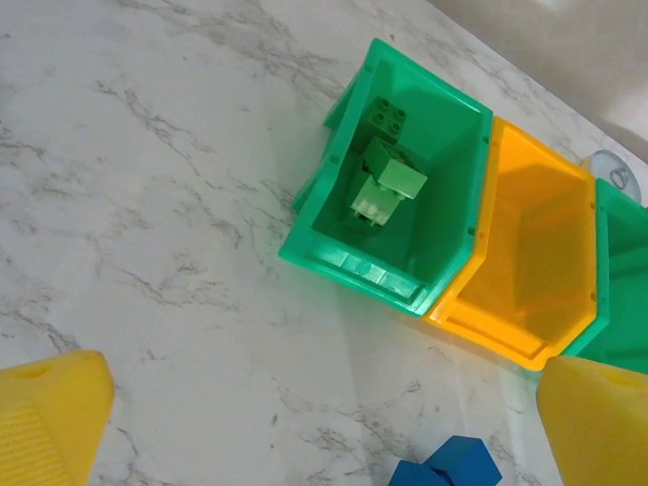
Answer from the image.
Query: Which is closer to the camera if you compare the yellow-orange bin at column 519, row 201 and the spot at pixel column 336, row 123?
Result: spot at pixel column 336, row 123
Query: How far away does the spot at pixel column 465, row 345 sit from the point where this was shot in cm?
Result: 37.0
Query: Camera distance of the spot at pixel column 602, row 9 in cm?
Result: 46.9
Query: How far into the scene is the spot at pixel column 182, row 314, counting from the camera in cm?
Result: 28.6
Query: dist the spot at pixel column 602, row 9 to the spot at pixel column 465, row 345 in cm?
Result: 40.6
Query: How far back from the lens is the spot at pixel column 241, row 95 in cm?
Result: 36.0
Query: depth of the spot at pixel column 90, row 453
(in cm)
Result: 8.9
